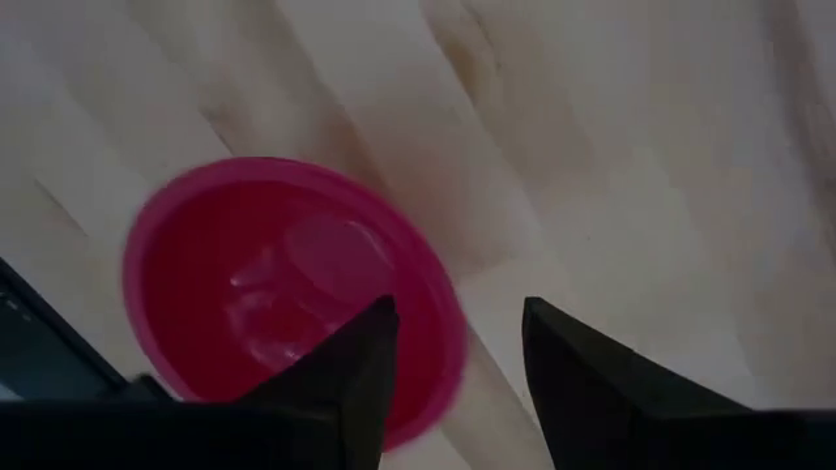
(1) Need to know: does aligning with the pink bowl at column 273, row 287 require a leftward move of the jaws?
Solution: Yes.
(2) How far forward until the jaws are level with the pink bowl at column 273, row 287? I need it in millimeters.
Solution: Approximately 47 mm.
